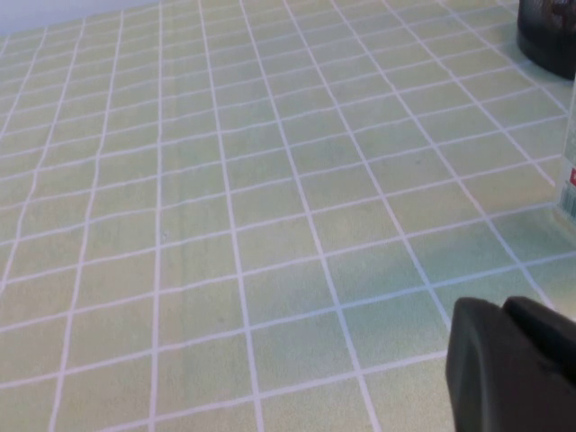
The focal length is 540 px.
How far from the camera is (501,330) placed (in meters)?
0.094

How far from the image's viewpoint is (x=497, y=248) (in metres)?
0.291

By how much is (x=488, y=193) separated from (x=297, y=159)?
0.128 metres

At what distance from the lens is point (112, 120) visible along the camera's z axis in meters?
0.463

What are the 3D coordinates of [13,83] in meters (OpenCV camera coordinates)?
(-0.273, -0.142, 0.553)

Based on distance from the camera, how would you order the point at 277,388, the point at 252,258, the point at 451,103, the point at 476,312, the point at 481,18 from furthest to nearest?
the point at 481,18, the point at 451,103, the point at 252,258, the point at 277,388, the point at 476,312

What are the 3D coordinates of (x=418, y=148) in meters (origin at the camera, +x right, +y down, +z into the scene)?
(0.090, -0.050, 0.368)

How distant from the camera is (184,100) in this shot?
47.1 centimetres

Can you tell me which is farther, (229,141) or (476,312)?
(229,141)

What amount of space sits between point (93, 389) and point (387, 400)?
14.1 centimetres

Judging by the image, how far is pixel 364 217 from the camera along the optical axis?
1.069ft

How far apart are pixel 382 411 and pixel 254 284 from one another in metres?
0.100

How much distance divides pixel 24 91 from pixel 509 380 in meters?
0.560

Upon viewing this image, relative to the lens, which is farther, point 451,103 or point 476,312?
point 451,103

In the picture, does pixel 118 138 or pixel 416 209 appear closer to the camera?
pixel 416 209

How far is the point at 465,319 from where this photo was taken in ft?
0.330

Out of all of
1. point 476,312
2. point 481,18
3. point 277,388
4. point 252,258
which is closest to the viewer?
point 476,312

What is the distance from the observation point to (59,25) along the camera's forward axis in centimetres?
65.8

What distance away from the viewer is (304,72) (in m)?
0.474

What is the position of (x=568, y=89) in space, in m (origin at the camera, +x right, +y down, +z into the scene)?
(0.202, -0.096, 0.391)

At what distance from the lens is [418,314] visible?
0.268 meters

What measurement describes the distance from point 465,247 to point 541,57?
0.671 ft

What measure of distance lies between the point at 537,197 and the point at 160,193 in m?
0.239
